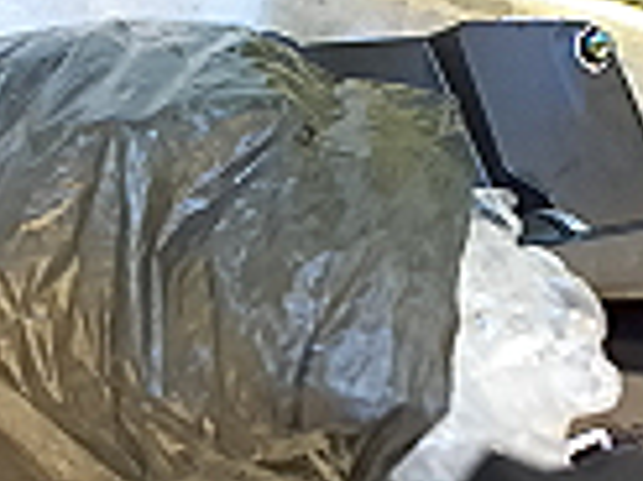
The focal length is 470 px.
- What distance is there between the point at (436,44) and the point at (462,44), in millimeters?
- 43 millimeters
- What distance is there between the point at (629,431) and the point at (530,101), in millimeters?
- 392 millimeters
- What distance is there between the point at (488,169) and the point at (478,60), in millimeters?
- 130 millimeters
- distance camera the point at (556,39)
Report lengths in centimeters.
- 57.0 centimeters
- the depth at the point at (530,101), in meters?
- 0.542 meters
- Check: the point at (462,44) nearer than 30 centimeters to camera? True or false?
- false
